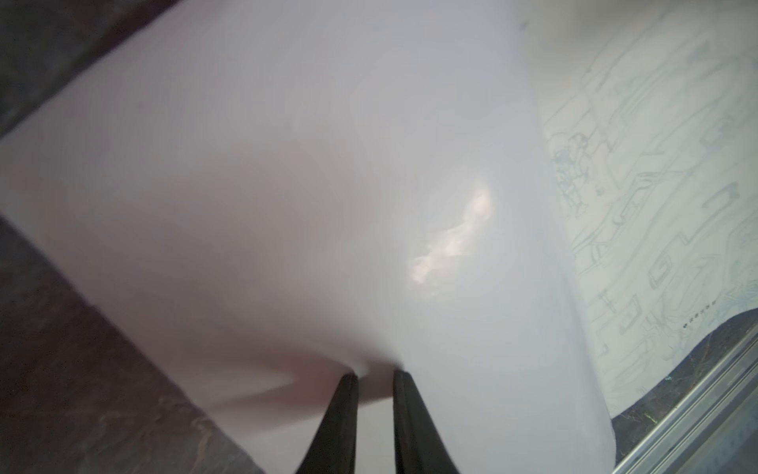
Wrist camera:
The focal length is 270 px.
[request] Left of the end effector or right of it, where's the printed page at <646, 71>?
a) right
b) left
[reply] a
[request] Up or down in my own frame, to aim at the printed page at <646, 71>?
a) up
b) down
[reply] a
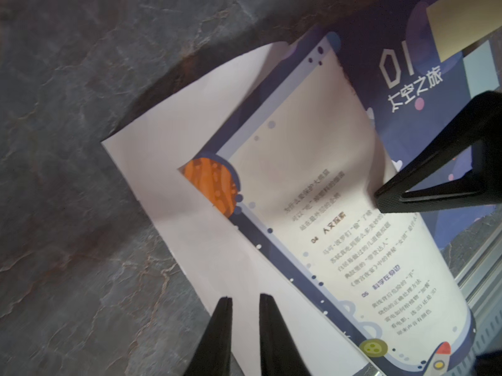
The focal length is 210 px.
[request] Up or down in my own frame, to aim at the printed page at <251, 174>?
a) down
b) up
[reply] b
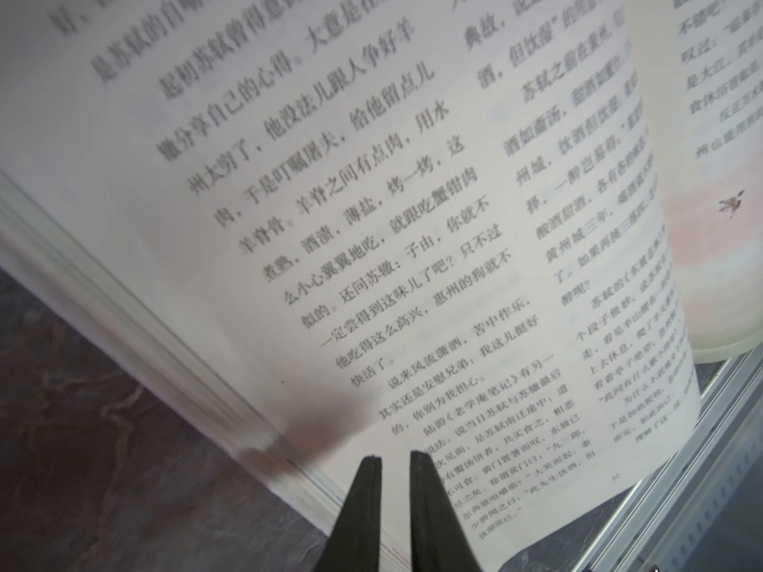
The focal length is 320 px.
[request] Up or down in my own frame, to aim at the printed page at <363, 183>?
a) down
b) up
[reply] b
